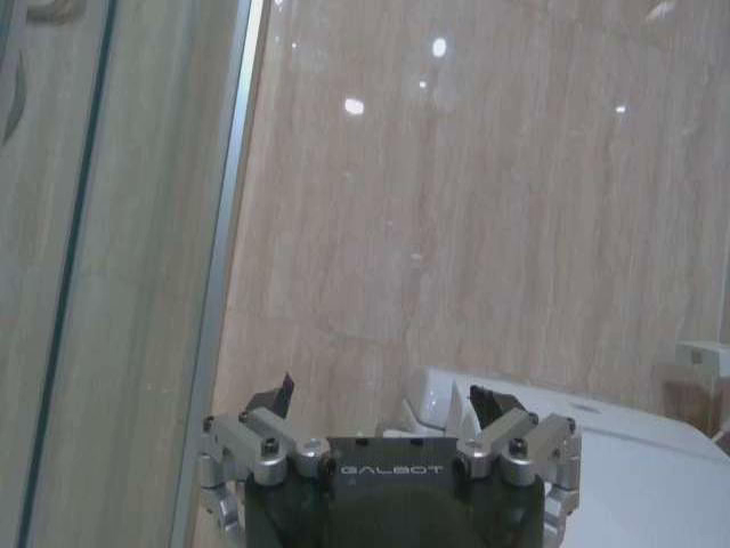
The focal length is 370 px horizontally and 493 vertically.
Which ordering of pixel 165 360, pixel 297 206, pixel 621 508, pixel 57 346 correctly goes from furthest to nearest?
1. pixel 297 206
2. pixel 165 360
3. pixel 621 508
4. pixel 57 346

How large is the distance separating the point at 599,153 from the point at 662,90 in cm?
18.7

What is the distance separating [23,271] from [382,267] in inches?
26.27

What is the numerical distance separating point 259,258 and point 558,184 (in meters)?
0.629

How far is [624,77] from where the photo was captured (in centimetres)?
79.7

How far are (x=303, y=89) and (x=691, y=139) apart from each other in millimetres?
839

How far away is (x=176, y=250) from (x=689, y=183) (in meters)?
1.024

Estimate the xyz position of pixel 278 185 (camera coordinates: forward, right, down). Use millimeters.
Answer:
(740, -174, -141)

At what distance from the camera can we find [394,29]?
77.8cm

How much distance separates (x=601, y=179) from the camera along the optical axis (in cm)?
77.5

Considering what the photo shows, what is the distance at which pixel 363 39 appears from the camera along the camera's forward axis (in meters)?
0.773

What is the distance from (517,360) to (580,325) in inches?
5.66

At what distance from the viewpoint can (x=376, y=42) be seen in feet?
2.541

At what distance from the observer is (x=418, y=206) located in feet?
2.475

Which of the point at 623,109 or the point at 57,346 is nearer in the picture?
the point at 57,346

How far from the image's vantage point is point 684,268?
75.6 cm

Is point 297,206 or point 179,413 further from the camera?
point 297,206

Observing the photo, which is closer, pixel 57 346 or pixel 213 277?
pixel 57 346

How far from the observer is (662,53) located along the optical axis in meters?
0.805

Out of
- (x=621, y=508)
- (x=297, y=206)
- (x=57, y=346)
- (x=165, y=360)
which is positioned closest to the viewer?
(x=57, y=346)

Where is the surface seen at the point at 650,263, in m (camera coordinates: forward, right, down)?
(0.760, 0.597, -0.025)

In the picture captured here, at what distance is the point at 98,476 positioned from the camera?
493mm

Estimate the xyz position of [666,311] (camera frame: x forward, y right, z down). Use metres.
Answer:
(0.750, 0.622, 0.049)
